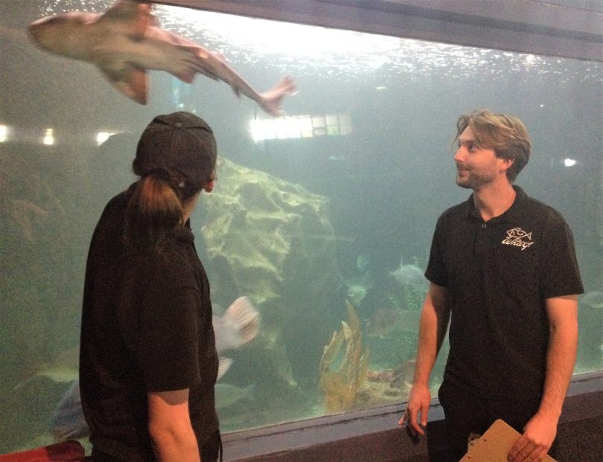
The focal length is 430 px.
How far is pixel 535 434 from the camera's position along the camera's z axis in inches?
67.0

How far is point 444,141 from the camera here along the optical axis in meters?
29.6

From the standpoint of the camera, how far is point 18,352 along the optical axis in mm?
3391

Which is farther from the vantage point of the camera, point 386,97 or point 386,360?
point 386,97

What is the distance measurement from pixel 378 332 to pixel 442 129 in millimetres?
30324

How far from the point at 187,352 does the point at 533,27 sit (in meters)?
3.01

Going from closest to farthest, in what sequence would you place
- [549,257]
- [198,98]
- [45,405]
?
1. [549,257]
2. [45,405]
3. [198,98]

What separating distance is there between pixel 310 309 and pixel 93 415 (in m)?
7.41

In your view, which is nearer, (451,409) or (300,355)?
(451,409)

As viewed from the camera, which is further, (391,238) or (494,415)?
(391,238)

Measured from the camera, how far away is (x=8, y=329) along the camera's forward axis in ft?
11.0

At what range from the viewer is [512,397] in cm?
184

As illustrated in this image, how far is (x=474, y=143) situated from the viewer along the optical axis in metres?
1.98

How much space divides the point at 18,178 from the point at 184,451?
2.77 meters

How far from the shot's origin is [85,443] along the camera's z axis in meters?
2.65

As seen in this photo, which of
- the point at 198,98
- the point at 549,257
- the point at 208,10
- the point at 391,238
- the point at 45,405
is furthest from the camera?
the point at 391,238

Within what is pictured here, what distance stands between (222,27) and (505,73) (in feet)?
73.1

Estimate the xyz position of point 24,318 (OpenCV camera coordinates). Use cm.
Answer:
(-221, 70, 344)

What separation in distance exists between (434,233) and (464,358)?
2.02 feet

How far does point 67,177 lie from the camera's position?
3.78 m

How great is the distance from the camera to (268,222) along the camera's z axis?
6.98 m

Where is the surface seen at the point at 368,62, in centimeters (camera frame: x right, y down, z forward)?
(284, -709, 1812)

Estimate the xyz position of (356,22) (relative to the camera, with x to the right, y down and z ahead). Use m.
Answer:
(0.33, -1.23, 2.53)
